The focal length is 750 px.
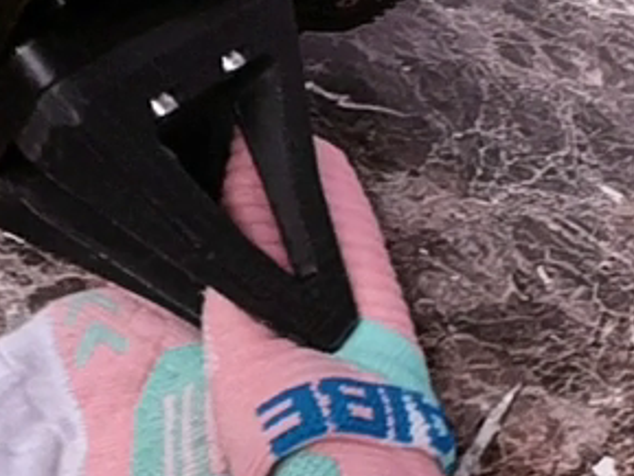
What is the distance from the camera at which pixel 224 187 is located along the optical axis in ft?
0.547

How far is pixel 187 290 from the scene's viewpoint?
0.172m

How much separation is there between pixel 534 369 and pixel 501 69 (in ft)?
0.367

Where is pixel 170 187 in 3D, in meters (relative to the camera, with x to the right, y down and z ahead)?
(-0.027, -0.009, 0.135)

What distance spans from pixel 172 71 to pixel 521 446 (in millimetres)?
121

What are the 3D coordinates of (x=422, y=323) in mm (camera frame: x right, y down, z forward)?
(28, 23, 198)

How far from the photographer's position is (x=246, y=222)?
0.162 m

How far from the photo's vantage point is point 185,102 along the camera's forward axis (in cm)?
13.8

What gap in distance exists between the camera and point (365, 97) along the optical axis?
243 millimetres

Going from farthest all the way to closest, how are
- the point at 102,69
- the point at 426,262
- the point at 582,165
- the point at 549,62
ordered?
the point at 549,62 → the point at 582,165 → the point at 426,262 → the point at 102,69

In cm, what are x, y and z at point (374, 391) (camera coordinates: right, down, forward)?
(1.2, 3.1, 14.9)

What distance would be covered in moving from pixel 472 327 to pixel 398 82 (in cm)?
9.2

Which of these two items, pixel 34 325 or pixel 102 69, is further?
pixel 34 325

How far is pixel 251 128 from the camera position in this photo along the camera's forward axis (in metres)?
0.162

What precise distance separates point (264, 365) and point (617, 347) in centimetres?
10.3

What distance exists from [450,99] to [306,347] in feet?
0.401

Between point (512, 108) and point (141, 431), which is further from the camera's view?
point (512, 108)

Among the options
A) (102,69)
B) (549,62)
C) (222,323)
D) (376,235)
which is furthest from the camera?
(549,62)

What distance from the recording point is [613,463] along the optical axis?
175mm

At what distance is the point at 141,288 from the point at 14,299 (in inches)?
1.99

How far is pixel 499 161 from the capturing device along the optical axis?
0.228 meters

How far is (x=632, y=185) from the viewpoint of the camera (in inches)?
8.83

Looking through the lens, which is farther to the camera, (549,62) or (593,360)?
(549,62)
